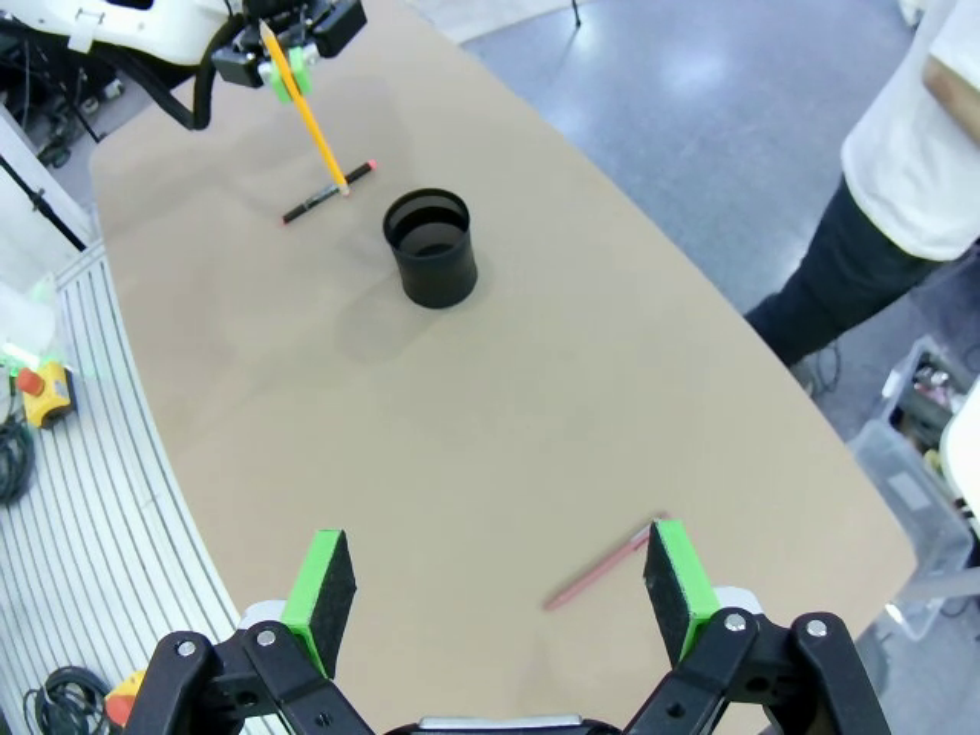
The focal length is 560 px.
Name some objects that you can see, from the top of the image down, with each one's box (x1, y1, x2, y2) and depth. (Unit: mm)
- black cup: [383, 188, 478, 309], 543 mm
- clear plastic bin: [848, 420, 972, 640], 1254 mm
- pink pen: [544, 524, 651, 611], 482 mm

